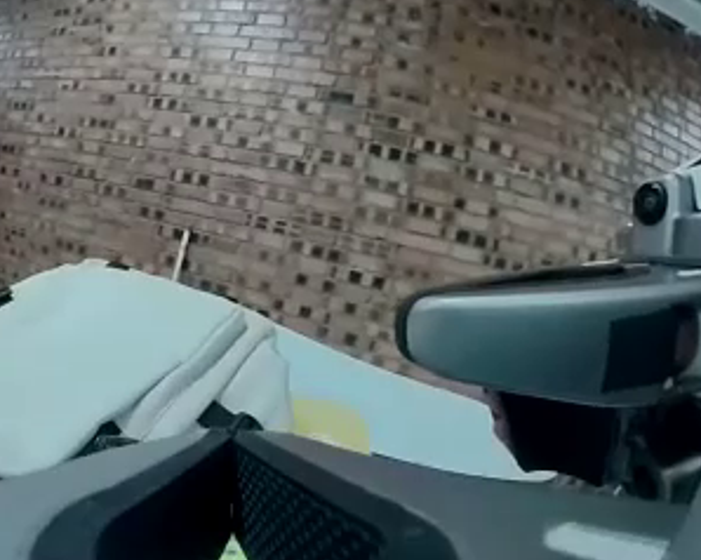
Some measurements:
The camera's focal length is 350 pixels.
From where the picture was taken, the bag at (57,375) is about 213 millimetres away.
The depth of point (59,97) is 1165 millimetres.
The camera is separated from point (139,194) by 1269 millimetres.
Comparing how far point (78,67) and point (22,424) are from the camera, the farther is point (78,67).
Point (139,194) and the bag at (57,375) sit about 1311 millimetres from each other.
